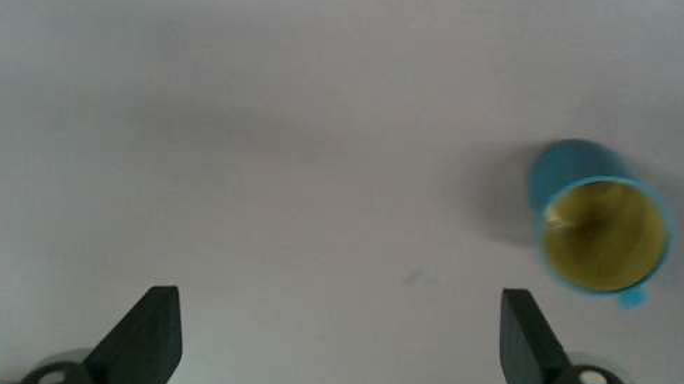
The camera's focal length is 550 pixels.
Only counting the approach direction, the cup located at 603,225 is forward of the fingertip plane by 24.6 cm.
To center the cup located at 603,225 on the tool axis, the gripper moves 18.3 cm to the right and 4.5 cm down.
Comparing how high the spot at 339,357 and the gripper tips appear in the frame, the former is lower.
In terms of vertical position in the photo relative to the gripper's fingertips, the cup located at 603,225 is further up.
